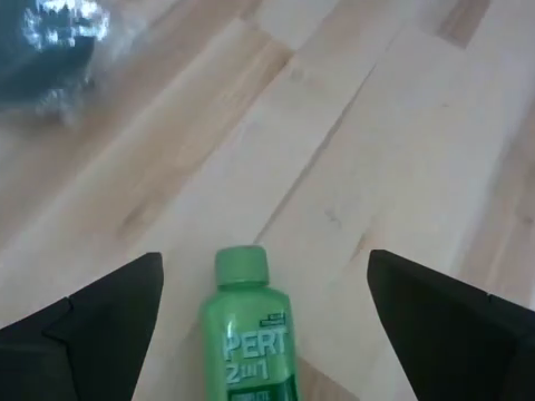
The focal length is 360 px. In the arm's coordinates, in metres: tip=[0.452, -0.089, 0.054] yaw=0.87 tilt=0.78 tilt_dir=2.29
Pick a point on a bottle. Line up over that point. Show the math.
Bottle: at (244, 333)
Where the gripper would land: (245, 293)
Error right in the image ≈ -0.001 m
Error up in the image ≈ -0.016 m
Image right, in the arm's axes = (cos(yaw), sin(yaw)) = (cos(0.87), sin(0.87)) = (0.645, 0.764)
Image up, in the arm's axes = (-sin(yaw), cos(yaw)) = (-0.764, 0.645)
Move = error right × image right + error up × image up = -0.001 × (0.645, 0.764) + (-0.016) × (-0.764, 0.645) = (0.012, -0.011) m
New position = tip + move = (0.452, -0.089) + (0.012, -0.011) = (0.464, -0.100) m
Length of the move = √(0.012² + (-0.011)²) = 0.016 m
Lined up to begin with (within 0.02 m)? 0.016 < 0.02, so yes
